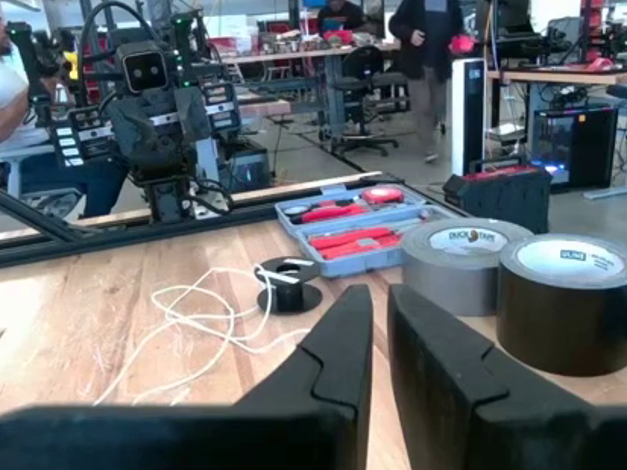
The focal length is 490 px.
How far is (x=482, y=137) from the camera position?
259.0cm

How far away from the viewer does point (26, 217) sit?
68.7cm

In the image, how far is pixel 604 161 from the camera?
10.616 ft

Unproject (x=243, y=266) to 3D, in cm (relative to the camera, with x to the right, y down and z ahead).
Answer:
(-8.6, 3.9, 61.8)

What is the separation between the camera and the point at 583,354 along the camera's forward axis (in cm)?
35.0

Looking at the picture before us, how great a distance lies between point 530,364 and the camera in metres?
0.37

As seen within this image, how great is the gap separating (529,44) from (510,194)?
1.77 meters

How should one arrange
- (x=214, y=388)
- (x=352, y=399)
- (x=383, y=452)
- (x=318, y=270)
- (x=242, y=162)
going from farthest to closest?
1. (x=242, y=162)
2. (x=318, y=270)
3. (x=214, y=388)
4. (x=383, y=452)
5. (x=352, y=399)

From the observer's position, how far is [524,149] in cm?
357.5

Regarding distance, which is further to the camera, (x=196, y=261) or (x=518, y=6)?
(x=518, y=6)

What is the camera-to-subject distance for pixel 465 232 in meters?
0.53

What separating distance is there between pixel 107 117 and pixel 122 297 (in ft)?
0.67

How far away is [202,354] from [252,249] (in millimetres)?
241

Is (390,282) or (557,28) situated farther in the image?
(557,28)

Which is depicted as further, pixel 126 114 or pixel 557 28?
pixel 557 28

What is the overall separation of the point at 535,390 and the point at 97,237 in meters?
0.74

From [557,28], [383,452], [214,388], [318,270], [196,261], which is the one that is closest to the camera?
[383,452]

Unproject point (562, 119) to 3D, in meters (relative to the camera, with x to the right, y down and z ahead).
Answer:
(1.705, -0.795, 3.252)

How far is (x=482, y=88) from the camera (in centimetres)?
249.7

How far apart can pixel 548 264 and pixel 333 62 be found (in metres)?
4.41

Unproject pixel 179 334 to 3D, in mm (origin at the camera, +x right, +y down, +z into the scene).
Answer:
(-127, 95, 476)

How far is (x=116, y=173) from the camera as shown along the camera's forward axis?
242.6 cm

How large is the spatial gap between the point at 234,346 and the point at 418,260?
0.19m
